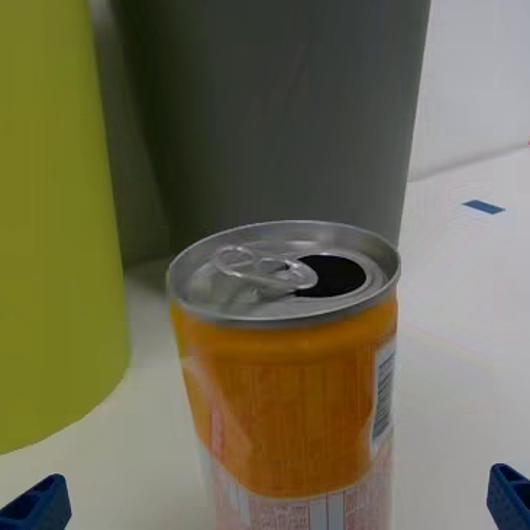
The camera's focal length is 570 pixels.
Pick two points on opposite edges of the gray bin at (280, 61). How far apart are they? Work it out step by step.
True size ≈ 16.6 cm
Edges: (130, 71), (422, 57)
Size in the image = √((422 − 130)² + (71 − 57)²) = 292 px
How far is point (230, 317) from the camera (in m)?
0.11
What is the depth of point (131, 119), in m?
0.41
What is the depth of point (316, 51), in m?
0.28
